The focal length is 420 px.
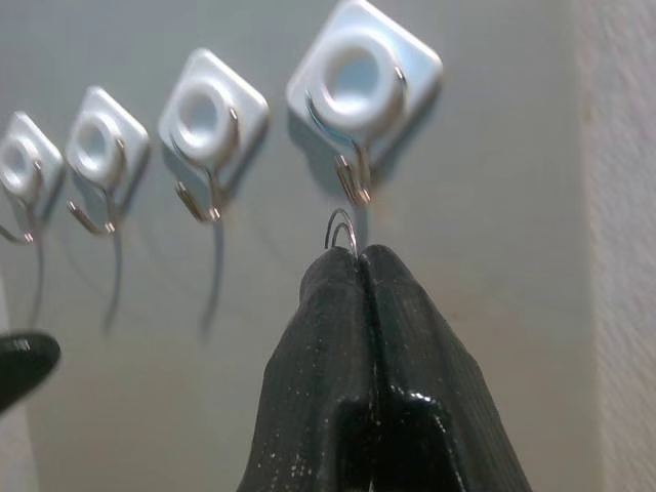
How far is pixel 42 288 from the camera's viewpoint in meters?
0.22

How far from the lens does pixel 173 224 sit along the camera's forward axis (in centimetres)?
17.4

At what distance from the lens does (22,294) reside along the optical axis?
0.23m

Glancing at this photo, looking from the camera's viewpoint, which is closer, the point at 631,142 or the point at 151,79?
the point at 631,142

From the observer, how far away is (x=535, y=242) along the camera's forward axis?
0.381ft

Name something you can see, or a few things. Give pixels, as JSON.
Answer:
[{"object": "thin silver key ring", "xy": [339, 226]}]

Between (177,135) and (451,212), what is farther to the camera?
(177,135)

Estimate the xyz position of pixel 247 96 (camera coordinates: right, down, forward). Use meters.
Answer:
(-0.029, -0.050, 0.147)

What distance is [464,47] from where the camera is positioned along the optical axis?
0.12 meters

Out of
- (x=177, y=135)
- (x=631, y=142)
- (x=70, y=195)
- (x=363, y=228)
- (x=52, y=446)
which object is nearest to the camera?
(x=631, y=142)

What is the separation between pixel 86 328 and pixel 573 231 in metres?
0.22

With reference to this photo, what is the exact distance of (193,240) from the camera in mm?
170

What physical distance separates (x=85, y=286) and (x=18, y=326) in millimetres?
69

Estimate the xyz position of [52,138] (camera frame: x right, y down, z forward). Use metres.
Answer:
(-0.133, -0.048, 0.200)

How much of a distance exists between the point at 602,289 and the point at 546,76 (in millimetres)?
59

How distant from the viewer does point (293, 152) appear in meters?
0.15

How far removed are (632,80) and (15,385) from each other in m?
0.19

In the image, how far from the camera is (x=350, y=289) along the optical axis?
7.3 centimetres
